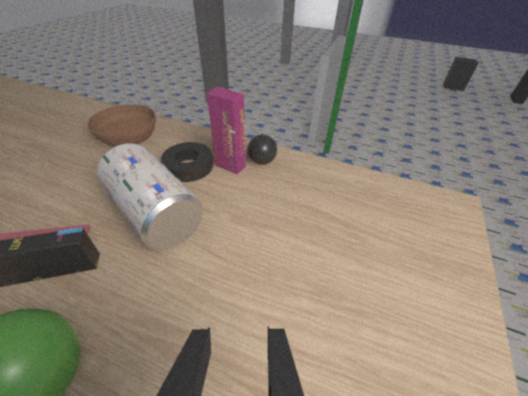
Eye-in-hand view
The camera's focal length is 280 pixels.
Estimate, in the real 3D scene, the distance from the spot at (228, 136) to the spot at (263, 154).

~5 centimetres

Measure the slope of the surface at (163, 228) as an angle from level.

~90°

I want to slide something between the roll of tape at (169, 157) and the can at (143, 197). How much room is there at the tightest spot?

~1 centimetre

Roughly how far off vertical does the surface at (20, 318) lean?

~54°

